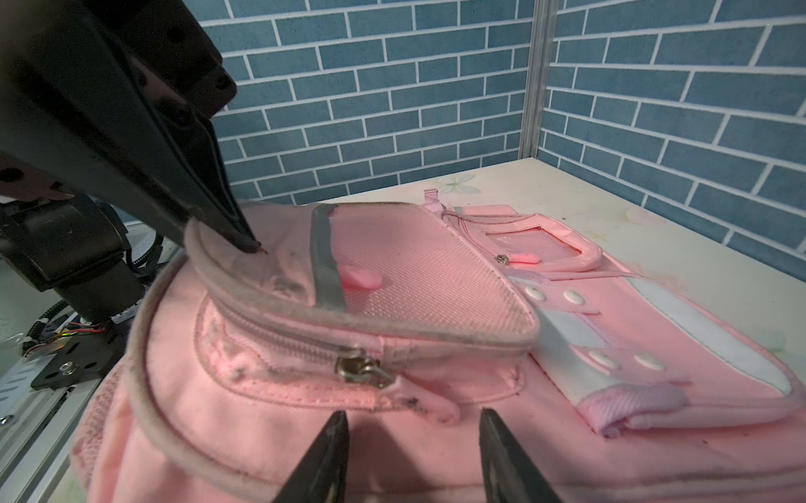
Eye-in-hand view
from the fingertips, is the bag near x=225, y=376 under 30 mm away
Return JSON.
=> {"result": false}
